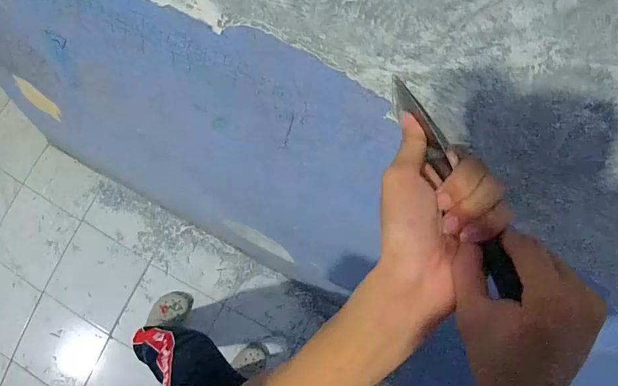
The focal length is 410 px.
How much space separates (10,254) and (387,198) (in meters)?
1.533

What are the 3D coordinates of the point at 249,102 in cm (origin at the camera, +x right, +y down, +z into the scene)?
(-6.2, -9.6, 42.4)

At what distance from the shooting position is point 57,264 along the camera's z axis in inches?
50.01

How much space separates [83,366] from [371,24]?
143.9 centimetres

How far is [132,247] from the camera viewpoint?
1.357 metres

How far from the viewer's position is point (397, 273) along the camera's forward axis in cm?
24.0

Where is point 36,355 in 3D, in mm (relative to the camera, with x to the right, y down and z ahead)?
(-981, 574, 1149)

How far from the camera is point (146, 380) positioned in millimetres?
1226

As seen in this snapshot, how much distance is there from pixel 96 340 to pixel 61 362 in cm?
16.5

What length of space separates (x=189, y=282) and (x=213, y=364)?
71.6 cm

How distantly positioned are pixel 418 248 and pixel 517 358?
91 mm

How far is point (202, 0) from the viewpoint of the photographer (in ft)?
0.980

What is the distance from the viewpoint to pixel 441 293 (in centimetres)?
23.5

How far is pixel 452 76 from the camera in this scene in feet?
0.845

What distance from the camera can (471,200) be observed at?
0.236m

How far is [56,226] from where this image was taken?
1.309 m

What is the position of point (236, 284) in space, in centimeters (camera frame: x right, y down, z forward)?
(-25.9, 33.0, 143.9)
